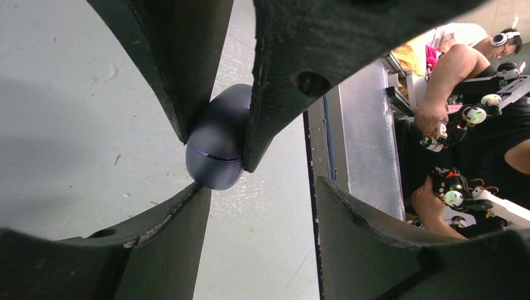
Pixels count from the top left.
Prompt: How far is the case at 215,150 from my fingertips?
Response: about 48 mm

